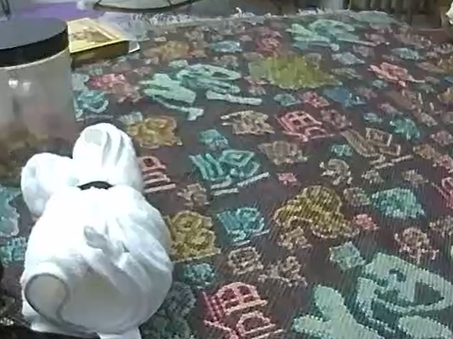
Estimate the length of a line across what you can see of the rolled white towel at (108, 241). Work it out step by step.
Real span ≈ 8.0 cm
Opposite edges: (26, 242), (171, 241)
Span in the image = √((171 - 26)² + (242 - 241)²) = 145 px
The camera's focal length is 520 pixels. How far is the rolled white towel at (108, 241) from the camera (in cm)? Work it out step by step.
Depth = focal length · real span / span in the image = 520 · 8.0 / 145 = 28.7 cm
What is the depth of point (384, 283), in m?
0.314
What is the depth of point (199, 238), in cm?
36.1
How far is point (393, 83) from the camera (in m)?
0.581
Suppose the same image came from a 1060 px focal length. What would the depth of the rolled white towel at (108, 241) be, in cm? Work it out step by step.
Depth = focal length · real span / span in the image = 1060 · 8.0 / 145 = 58.5 cm
